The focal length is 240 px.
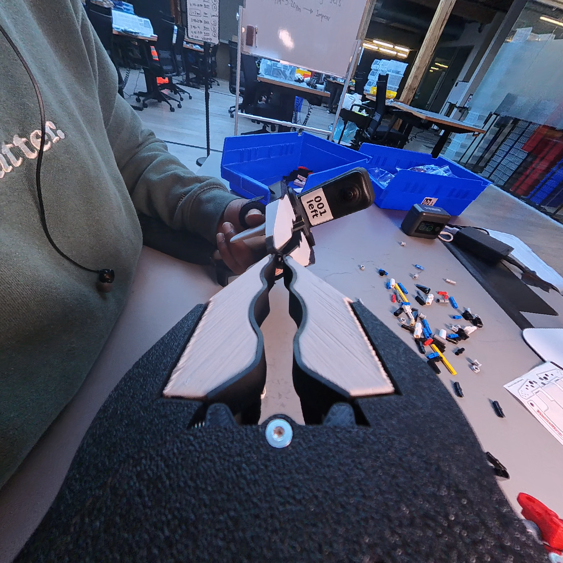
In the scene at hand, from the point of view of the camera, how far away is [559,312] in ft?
1.364

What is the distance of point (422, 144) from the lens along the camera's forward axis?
4725 mm

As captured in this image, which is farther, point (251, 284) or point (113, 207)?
point (113, 207)

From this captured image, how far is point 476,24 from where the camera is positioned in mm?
4866

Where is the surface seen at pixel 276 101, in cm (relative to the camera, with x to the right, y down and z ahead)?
(-5.4, -213.6, 279.6)

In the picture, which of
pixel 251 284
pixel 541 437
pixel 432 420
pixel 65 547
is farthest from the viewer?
pixel 541 437

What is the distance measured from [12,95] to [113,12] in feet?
15.082

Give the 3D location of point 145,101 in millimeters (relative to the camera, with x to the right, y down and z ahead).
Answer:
(-2209, -2906, 3822)

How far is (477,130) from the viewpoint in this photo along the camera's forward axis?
8.902 feet

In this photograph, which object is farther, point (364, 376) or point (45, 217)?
point (45, 217)

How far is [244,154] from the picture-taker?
52.6cm

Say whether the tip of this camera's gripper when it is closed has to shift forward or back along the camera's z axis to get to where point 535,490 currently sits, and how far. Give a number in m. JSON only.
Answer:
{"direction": "forward", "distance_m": 0.054}

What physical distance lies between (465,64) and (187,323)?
7635 millimetres

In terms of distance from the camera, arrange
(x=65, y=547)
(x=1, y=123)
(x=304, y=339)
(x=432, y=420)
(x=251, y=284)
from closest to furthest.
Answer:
1. (x=65, y=547)
2. (x=432, y=420)
3. (x=304, y=339)
4. (x=251, y=284)
5. (x=1, y=123)

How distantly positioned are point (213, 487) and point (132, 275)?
28.4cm

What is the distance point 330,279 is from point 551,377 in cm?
29.8

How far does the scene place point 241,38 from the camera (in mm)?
1822

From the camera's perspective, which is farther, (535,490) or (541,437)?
(541,437)

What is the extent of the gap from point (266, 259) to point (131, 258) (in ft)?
0.696

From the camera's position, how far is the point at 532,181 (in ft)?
12.125

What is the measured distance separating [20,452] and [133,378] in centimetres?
16.3

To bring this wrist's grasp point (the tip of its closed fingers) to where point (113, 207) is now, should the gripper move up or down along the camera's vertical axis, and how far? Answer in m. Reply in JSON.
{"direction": "up", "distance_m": 0.058}

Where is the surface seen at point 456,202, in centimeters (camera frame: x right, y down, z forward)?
(47.4, -21.4, 63.9)

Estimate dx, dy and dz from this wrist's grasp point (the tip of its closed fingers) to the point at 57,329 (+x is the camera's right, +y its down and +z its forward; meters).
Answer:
(-0.157, 0.048, 0.012)

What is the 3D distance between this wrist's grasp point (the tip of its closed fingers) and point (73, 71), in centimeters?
25.4

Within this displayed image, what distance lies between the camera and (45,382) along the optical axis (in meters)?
0.158

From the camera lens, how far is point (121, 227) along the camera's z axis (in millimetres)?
244
